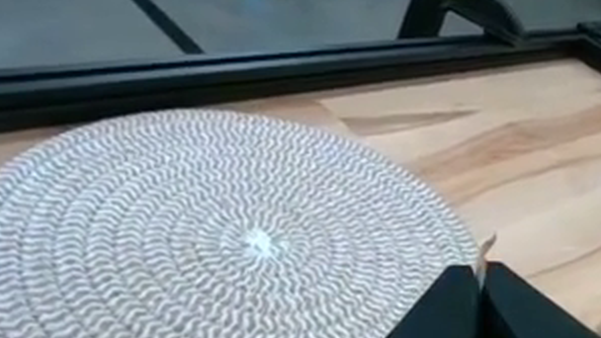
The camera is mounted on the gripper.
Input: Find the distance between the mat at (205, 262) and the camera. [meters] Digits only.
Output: 0.246
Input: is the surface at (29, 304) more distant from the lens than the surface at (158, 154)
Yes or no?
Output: No
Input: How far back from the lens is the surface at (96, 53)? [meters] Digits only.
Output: 2.007
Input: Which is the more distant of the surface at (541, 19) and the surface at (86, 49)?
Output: surface at (541, 19)
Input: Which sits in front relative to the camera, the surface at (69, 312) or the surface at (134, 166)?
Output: surface at (69, 312)
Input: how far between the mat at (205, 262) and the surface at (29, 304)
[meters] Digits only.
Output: 0.057
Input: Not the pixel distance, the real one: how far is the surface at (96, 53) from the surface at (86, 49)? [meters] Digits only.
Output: 0.036
